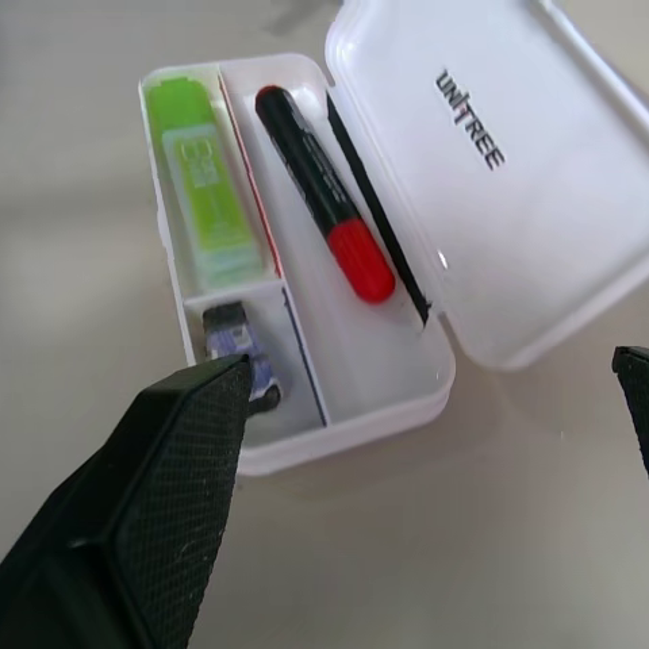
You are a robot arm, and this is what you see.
If a sheet were pulled sideways across the picture so it covered the red-and-black marker at x=360, y=257 before the lime-green marker at x=225, y=246, which side would it come from, right or left? Return JSON.
Answer:
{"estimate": "right"}
To keep a tool well away from the lime-green marker at x=225, y=246, on which side of the red-and-black marker at x=360, y=257 should it wait, left or right in the image? Return JSON.
Answer:
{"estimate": "right"}
